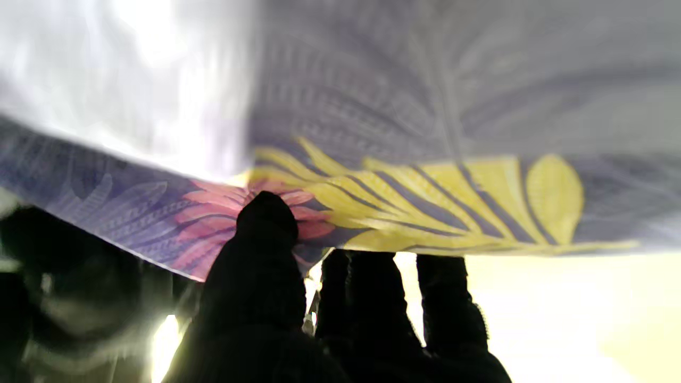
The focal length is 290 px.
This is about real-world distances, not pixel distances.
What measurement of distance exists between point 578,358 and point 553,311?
0.245 ft

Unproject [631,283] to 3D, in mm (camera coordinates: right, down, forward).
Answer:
(446, 120, 428)

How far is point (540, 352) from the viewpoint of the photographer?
50.6cm

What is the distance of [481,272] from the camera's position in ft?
1.95

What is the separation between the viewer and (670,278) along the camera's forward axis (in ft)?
1.33

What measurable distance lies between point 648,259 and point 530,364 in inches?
10.07

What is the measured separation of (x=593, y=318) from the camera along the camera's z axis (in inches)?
17.63

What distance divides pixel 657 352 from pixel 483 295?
24.2cm

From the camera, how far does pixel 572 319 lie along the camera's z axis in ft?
1.53

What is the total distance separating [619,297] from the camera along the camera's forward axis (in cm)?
43.4

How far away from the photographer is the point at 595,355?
0.44 m

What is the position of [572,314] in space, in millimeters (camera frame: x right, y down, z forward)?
(387, 181, 467)

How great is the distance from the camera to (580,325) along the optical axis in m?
0.46

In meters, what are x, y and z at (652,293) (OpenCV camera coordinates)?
(0.463, 0.131, 0.414)

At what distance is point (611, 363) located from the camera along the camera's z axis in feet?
1.41
